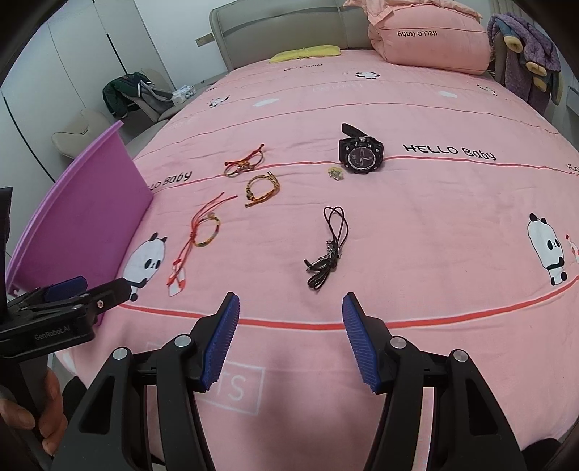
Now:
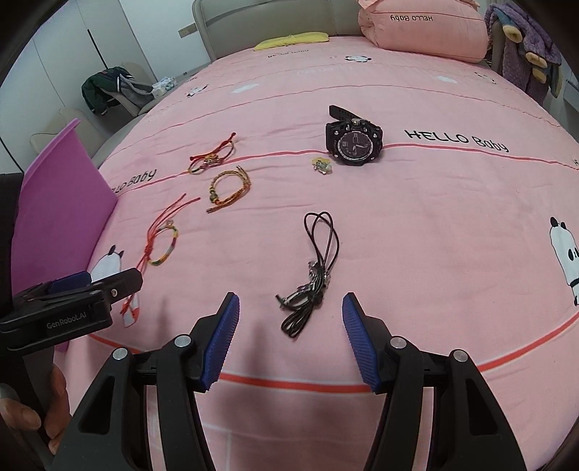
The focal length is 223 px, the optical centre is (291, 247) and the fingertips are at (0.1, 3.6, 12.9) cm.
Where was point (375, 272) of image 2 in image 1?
[374, 248]
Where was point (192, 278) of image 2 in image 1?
[235, 254]
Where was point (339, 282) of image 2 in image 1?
[349, 254]
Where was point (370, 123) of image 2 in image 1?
[374, 139]
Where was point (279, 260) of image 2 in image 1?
[305, 239]
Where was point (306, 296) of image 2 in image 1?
[325, 262]
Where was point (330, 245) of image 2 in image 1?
[342, 229]
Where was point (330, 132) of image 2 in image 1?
[342, 147]
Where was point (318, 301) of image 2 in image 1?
[334, 265]
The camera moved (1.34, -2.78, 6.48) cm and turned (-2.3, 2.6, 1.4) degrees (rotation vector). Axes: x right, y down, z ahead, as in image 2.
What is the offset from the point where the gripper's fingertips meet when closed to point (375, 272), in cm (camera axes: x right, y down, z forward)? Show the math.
Match in image 1: (374, 248)
Lens distortion: small
Corrected for the turn = (374, 248) rotated by (2.3, -2.6, -1.4) degrees = (363, 237)
Shift in y = 237 - 272 = -35 px
Pixels from centre = 237 - 247 = -10 px
Depth = (focal length × move down - pixels from centre × move ahead) / shift = (223 × (-2.78) - (-10) × 6.48) / (-35) = (-619.94 - (-64.8)) / (-35) = -555.14 / (-35) = 15.9 cm
Right of the camera ≈ 6.4 cm
Down from the camera ≈ 1.9 cm
Offset = (right, down, depth) - fingertips = (6.4, 1.9, 15.9) - (0.1, 3.6, 12.9) = (6.3, -1.7, 3.0) cm
Between the fingers? no
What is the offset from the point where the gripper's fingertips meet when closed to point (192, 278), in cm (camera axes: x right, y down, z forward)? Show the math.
Match in image 1: (235, 254)
Lens distortion: too large to triangulate
Depth ≈ 18.5 cm
Right of the camera ≈ -8.8 cm
Down from the camera ≈ 2.8 cm
Offset = (right, down, depth) - fingertips = (-8.8, 2.8, 18.5) - (0.1, 3.6, 12.9) = (-8.9, -0.8, 5.6) cm
Between the fingers? no
